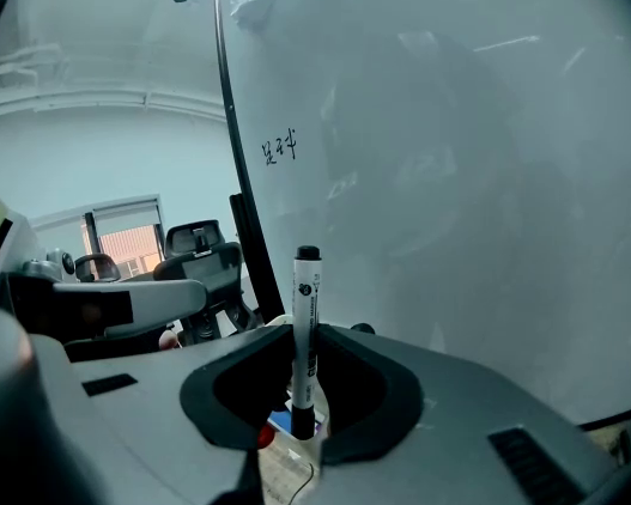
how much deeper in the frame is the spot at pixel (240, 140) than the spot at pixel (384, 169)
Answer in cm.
7.1
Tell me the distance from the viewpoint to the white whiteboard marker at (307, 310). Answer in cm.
10.5
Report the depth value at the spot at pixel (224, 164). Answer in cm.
215.9
